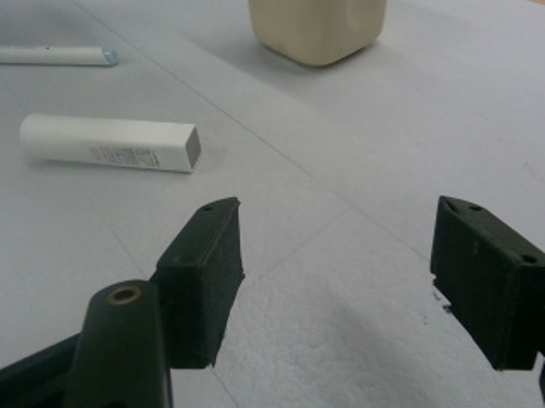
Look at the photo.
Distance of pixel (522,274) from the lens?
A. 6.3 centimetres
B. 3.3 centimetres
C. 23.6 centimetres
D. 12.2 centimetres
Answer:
A. 6.3 centimetres
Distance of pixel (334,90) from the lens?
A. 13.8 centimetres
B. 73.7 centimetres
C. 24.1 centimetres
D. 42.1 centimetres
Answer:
C. 24.1 centimetres
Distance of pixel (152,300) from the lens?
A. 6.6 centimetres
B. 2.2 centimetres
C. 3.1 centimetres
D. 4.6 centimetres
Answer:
A. 6.6 centimetres
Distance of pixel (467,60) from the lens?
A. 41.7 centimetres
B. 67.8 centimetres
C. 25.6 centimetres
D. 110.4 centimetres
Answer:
C. 25.6 centimetres
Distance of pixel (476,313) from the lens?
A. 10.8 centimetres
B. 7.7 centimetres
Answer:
B. 7.7 centimetres
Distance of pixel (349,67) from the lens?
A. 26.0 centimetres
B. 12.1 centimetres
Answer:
A. 26.0 centimetres
